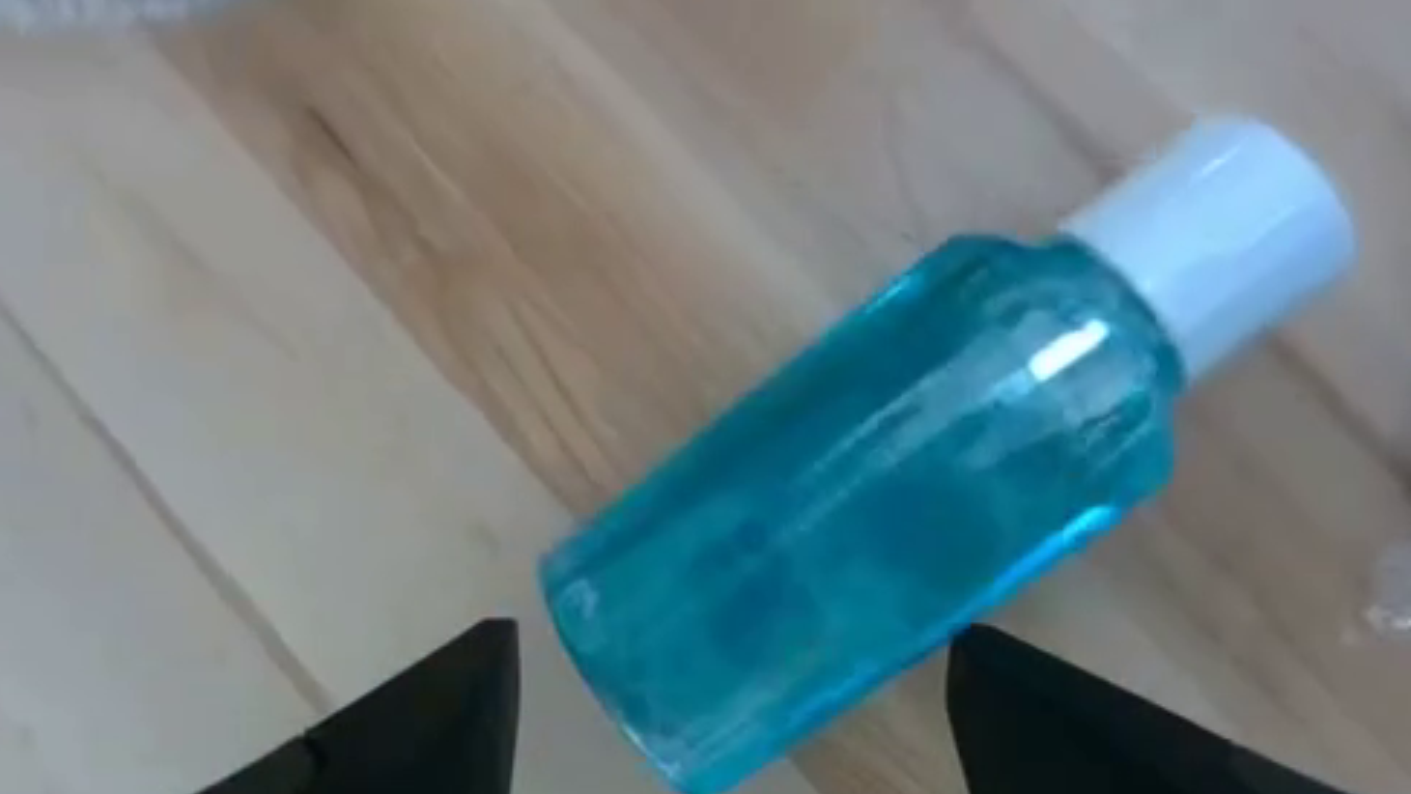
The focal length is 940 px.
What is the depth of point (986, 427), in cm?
9.6
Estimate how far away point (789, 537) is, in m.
0.100
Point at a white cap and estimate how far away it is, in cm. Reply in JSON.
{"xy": [1218, 239], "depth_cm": 10.0}
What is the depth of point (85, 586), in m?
0.138
